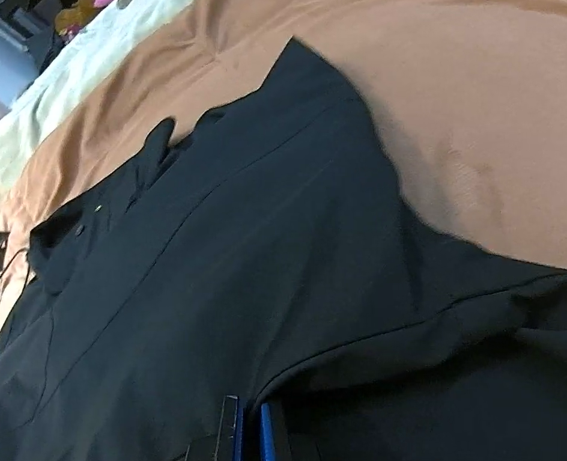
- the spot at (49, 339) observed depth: 235 mm.
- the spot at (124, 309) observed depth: 183 mm.
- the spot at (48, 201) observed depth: 486 mm.
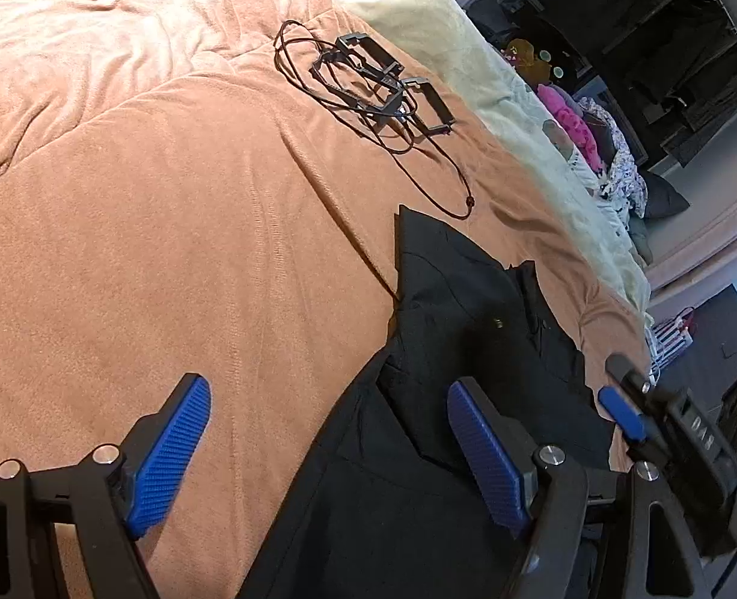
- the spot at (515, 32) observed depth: 1394 mm.
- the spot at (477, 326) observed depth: 347 mm.
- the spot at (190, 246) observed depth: 201 mm.
